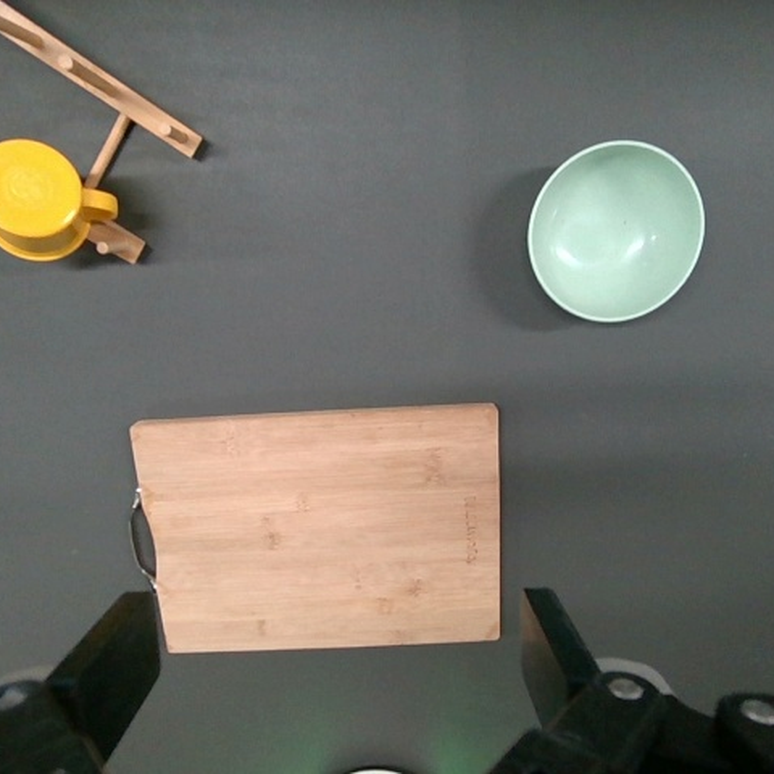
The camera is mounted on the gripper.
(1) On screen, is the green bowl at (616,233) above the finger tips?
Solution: yes
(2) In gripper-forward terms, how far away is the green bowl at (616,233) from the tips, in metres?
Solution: about 0.365 metres
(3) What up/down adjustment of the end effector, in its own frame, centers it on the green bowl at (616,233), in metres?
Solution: up 0.163 metres
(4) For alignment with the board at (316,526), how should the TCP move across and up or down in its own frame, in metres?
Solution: left 0.050 metres; down 0.098 metres
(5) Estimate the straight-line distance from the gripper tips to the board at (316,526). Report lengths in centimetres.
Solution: about 42.5 centimetres
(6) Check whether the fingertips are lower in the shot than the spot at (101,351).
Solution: yes
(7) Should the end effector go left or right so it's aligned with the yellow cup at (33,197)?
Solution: left
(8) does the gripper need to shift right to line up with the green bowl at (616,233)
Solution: yes
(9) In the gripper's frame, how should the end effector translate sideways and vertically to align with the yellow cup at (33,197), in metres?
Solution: left 0.228 metres; up 0.173 metres
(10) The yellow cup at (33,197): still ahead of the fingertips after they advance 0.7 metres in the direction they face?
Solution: no
